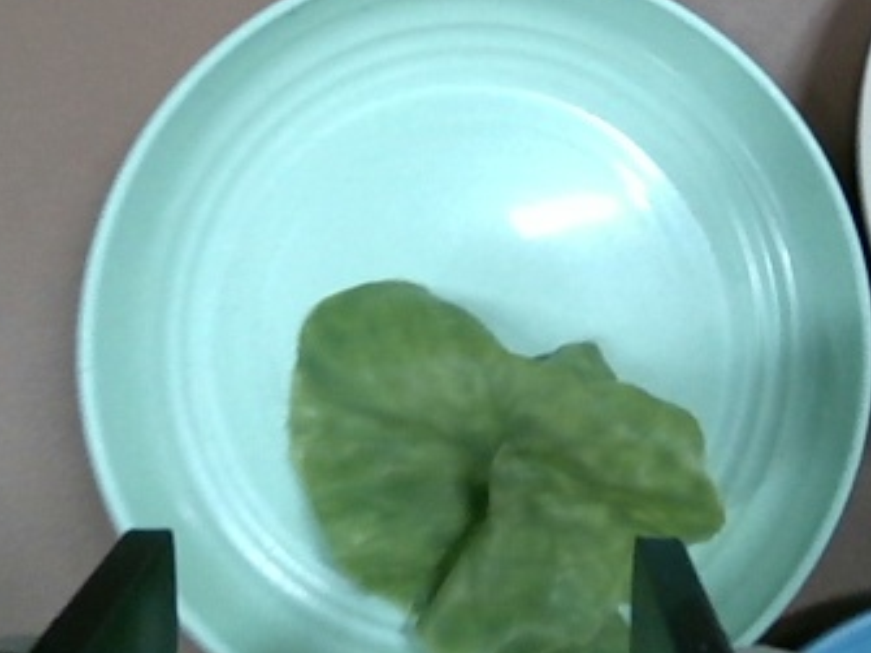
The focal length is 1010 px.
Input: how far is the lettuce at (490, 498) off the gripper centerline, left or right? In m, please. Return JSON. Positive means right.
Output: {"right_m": 0.016}
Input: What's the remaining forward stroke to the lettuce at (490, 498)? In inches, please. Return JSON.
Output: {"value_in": 3.3}
